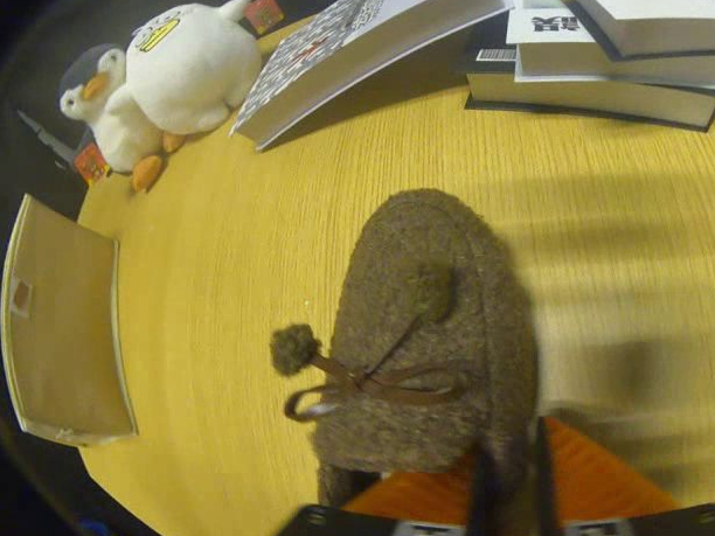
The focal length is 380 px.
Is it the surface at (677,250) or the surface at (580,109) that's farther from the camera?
The surface at (580,109).

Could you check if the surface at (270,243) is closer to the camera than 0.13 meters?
No.

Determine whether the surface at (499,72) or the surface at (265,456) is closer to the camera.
The surface at (499,72).

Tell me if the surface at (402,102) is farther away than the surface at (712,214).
Yes.

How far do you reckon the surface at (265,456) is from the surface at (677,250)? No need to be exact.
0.29 meters.

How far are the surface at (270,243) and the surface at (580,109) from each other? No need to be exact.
0.24 meters.

